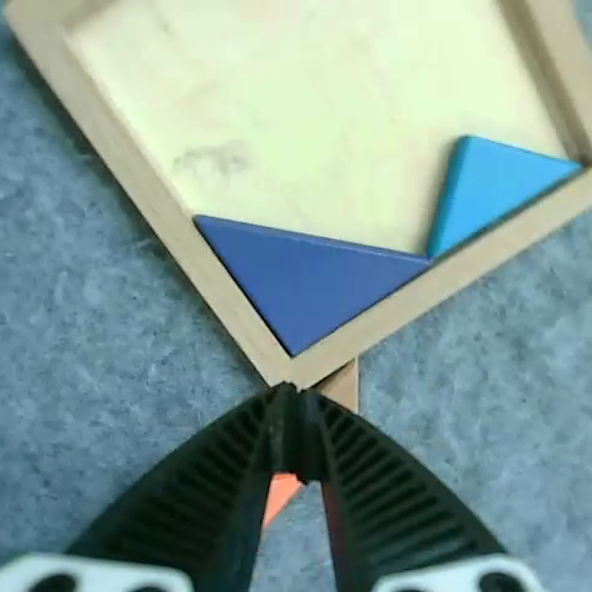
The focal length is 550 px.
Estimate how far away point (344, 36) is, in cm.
14.9
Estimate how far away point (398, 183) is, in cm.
16.0
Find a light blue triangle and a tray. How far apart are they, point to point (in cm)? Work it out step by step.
Light blue triangle: at (486, 185), depth ≈ 16.0 cm
Tray: at (111, 137), depth ≈ 14.2 cm
Offset in the image plane ≈ 10.1 cm
Depth offset = 16.0 - 14.2 = 1.8 cm
Straight-line distance = √(offset in the image plane² + depth offset²) = √(10.1² + 1.8²) = 10.3 cm
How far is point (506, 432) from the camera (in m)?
0.183
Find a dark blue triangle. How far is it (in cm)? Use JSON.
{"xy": [308, 281], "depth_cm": 15.8}
